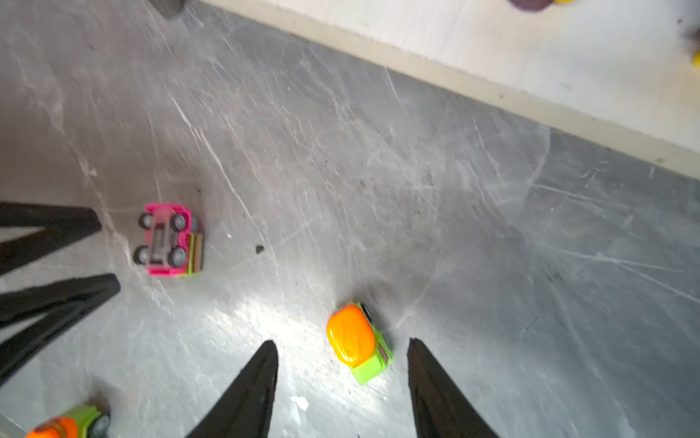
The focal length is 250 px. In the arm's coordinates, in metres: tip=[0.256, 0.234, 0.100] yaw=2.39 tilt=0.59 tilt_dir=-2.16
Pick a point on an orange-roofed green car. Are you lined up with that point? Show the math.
Orange-roofed green car: pixel (357, 343)
Where the gripper would land: (349, 310)
Gap right in the picture ≈ 0.005 m
Gap up in the picture ≈ -0.017 m
Picture right, in the arm's axes = (cos(yaw), sin(yaw)) = (cos(2.39), sin(2.39)) = (-0.731, 0.683)
Picture up, in the arm's axes = (-sin(yaw), cos(yaw)) = (-0.683, -0.731)
Move = gap right × picture right + gap up × picture up = 0.005 × (-0.731, 0.683) + (-0.017) × (-0.683, -0.731) = (0.008, 0.016) m
Goal = tip + move = (0.256, 0.234) + (0.008, 0.016) = (0.264, 0.250) m
Length of the move = √(0.008² + 0.016²) = 0.018 m
Lined up (within 0.02 m)? 0.018 < 0.02, so yes
